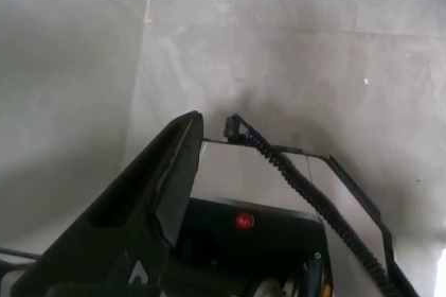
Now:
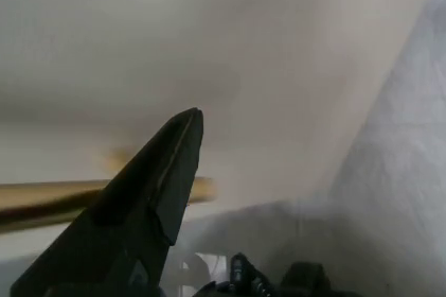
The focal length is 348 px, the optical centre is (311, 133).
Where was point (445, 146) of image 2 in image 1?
out of view
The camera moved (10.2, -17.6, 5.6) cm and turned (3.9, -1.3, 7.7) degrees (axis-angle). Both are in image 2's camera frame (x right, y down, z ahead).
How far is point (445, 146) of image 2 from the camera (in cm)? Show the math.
In image 1: out of view, so can't triangulate
Estimated depth ≈ 67.5 cm
